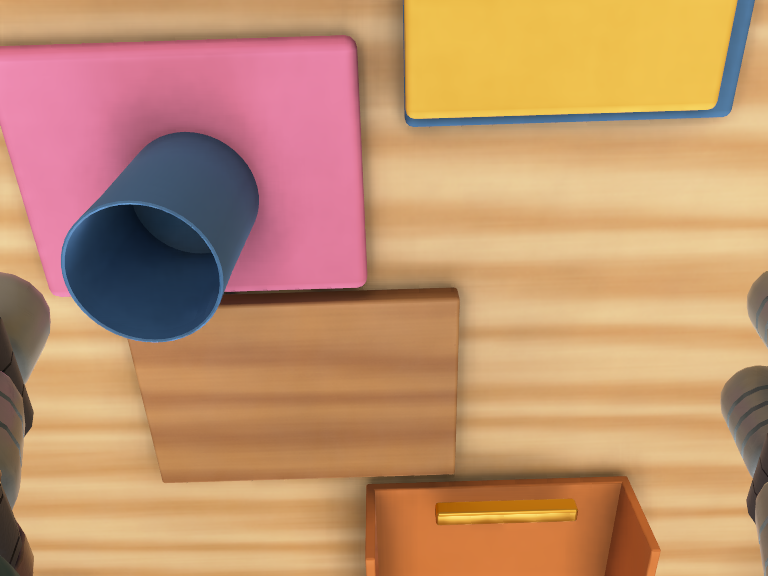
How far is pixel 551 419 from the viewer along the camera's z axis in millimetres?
595

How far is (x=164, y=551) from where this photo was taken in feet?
2.189

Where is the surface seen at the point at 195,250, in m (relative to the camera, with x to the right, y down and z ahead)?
(-0.136, -0.027, 0.486)

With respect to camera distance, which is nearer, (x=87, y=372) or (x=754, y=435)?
(x=754, y=435)

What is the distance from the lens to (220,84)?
434 mm

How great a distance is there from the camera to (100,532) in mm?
654

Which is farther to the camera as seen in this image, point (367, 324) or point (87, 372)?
point (87, 372)

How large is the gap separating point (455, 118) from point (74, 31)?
0.255 m

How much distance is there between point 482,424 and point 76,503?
38.7cm

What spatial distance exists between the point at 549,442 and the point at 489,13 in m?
0.375

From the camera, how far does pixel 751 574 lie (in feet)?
2.277

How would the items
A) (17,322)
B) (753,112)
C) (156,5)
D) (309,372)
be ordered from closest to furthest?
(17,322)
(156,5)
(753,112)
(309,372)

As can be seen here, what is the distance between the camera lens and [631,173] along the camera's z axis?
0.489 metres

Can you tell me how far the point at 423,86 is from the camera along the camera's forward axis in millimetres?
423

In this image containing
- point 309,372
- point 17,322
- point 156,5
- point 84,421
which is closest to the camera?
point 17,322

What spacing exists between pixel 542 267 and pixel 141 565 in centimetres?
49.3

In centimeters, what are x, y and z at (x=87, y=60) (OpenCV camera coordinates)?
(-18.7, -14.4, 42.6)

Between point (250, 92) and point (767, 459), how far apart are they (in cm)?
36.1

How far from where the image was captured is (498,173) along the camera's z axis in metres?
0.487

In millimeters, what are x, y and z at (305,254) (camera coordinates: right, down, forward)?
(-57, -24, 492)

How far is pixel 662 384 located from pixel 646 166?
0.200 meters

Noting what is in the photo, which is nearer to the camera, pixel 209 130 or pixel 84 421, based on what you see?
pixel 209 130

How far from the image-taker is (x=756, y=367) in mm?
215
